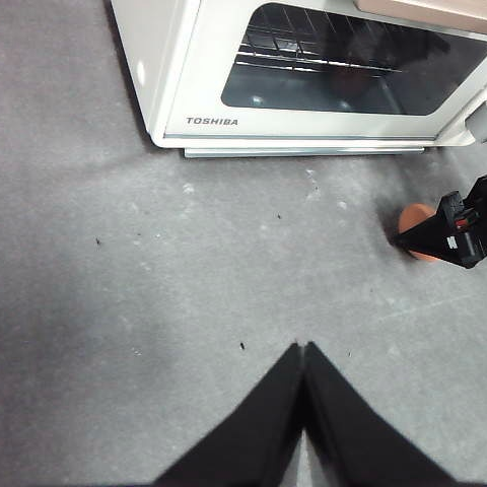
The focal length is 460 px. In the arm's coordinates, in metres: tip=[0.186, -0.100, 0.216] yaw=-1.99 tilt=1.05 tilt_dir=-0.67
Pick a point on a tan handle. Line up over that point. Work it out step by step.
Tan handle: at (473, 15)
Going straight down, the gripper lands at: (176, 483)
Offset right in the picture ≈ 0.115 m
Offset up in the picture ≈ 0.245 m
Picture right, in the arm's axes = (cos(yaw), sin(yaw)) = (cos(-1.99), sin(-1.99)) = (-0.407, -0.913)
Picture up, in the arm's axes = (-sin(yaw), cos(yaw)) = (0.913, -0.407)
Move = offset right × picture right + offset up × picture up = 0.115 × (-0.407, -0.913) + 0.245 × (0.913, -0.407) = (0.177, -0.205) m
Target = tip + move = (0.186, -0.100) + (0.177, -0.205) = (0.363, -0.305) m
Distance to move = √(0.177² + (-0.205)²) = 0.271 m
Lined up before moving (within 0.02 m)? 0.271 ≥ 0.02, so no
